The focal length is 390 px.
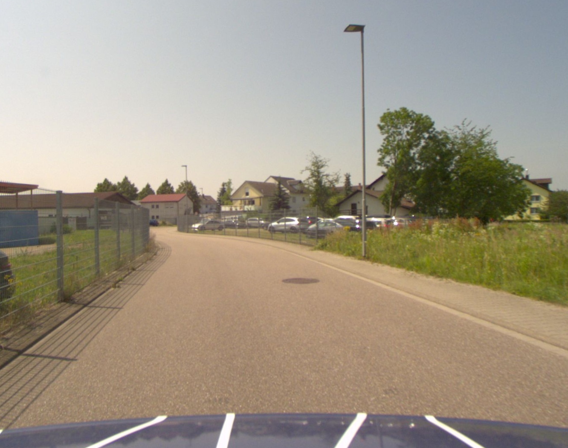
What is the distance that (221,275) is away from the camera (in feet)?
36.5

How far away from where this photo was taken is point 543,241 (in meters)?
8.77

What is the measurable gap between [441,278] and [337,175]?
183ft

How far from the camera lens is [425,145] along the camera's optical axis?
5642 cm

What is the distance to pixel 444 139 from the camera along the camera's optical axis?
173ft

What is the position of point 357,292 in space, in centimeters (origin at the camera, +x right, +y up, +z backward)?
(149, -144, -852)

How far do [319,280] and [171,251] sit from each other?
11.3 metres

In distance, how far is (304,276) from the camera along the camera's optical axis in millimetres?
10788

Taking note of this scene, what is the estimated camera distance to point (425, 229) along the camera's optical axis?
12.6 metres

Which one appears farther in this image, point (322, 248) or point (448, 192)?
point (448, 192)

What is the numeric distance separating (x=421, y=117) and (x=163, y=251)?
44.4 meters

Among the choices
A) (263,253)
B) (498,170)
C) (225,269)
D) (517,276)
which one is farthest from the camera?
(498,170)

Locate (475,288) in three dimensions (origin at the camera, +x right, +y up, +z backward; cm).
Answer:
(364, -125, -819)

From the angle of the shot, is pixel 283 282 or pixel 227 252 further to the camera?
pixel 227 252

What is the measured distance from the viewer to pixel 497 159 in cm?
5946

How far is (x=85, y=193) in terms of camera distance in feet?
230

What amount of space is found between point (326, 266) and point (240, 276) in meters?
3.01

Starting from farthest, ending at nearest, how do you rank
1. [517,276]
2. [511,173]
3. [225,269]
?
[511,173] → [225,269] → [517,276]

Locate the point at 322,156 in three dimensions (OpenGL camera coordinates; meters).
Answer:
(5.45, 10.62, -61.90)

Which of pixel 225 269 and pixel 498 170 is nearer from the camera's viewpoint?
pixel 225 269

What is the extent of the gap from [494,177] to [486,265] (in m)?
50.0

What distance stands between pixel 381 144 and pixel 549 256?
48090 mm

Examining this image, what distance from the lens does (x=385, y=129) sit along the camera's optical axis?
53646 mm
